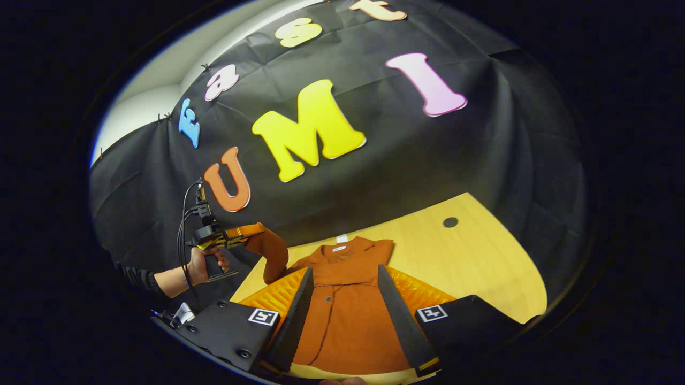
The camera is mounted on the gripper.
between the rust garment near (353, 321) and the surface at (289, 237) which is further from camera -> The surface at (289, 237)
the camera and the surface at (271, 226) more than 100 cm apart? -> No
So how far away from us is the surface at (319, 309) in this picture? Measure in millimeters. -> 402 mm
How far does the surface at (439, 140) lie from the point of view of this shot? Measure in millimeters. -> 483 mm
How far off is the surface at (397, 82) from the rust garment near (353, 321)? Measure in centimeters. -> 81 cm
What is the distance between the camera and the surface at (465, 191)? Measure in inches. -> 22 in
